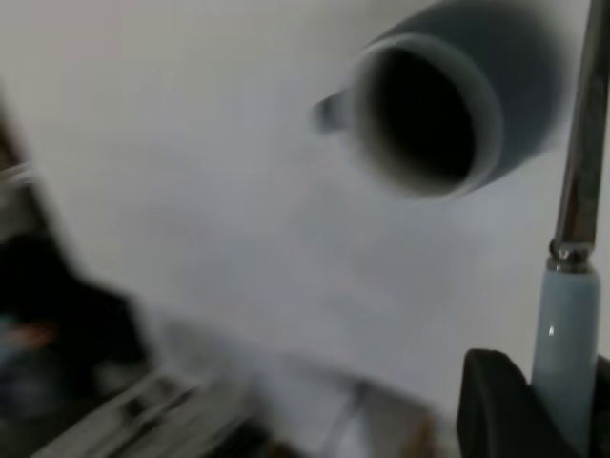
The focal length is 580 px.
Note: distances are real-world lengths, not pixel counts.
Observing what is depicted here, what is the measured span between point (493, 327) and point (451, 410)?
10.6cm

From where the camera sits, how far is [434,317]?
0.438 metres

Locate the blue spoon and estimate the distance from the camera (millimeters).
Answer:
(565,335), 105 millimeters

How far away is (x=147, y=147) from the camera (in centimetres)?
56.8

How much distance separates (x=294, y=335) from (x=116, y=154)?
0.866 ft

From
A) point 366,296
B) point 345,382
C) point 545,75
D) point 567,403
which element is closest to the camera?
point 567,403

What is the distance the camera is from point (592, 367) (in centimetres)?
10.7

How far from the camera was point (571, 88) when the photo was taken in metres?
0.308

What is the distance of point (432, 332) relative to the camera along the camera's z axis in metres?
0.446

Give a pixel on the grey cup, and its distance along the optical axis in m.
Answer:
[525,68], 0.301 m

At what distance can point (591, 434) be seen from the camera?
110 mm

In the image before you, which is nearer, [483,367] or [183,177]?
[483,367]

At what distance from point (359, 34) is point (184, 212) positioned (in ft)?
0.917

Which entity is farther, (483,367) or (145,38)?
(145,38)

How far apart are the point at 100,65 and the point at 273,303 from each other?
10.99 inches

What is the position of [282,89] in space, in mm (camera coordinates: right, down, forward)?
(-13, -108, 432)

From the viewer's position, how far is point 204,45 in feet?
1.514

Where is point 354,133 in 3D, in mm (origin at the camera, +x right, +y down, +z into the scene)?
(30, -56, 319)

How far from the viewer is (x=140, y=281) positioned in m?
0.709
